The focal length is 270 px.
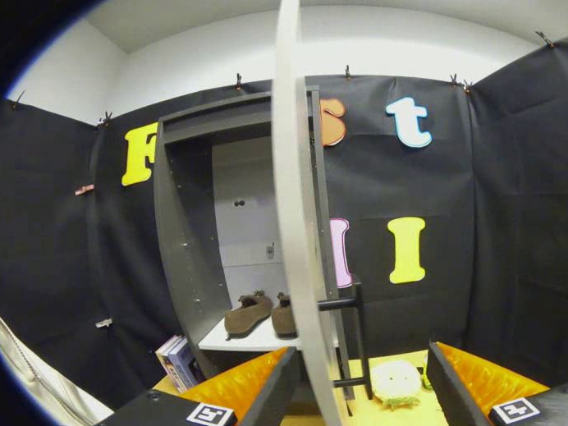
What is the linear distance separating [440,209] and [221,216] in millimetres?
829

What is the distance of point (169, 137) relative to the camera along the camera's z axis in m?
0.576

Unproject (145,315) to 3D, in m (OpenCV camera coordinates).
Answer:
(-0.663, 0.481, 1.018)

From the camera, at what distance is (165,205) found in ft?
1.896

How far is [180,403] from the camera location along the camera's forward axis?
7.2 cm

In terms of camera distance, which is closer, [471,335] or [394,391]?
[394,391]

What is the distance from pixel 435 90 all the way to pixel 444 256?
873mm

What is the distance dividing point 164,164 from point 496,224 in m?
1.127

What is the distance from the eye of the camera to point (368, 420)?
461 millimetres

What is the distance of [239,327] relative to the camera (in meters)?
0.586

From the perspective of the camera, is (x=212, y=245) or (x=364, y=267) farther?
(x=364, y=267)

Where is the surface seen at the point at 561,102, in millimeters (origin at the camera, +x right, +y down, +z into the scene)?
(790, -454, 419)

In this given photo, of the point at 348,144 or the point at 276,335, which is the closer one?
the point at 276,335

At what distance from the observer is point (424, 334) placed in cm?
93.1

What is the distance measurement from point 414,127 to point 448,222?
1.577 feet

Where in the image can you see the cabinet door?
(298, 221)

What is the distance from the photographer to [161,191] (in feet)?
1.846

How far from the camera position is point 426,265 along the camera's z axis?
947mm
